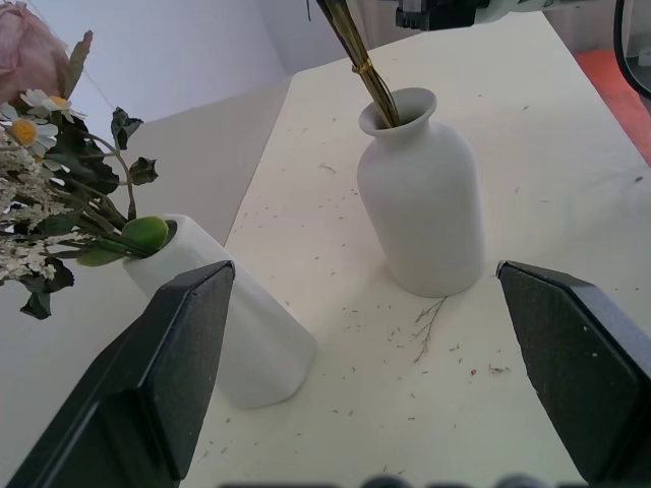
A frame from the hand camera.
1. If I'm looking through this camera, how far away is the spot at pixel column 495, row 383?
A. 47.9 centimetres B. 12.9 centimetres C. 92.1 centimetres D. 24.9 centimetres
D
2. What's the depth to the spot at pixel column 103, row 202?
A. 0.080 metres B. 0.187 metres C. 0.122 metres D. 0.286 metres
B
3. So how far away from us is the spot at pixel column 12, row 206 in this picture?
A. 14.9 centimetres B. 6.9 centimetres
A
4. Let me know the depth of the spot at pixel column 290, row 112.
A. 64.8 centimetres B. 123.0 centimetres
A
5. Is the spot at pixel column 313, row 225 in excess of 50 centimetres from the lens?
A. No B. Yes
A
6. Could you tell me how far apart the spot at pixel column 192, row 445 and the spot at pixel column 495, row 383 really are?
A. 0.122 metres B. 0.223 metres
B
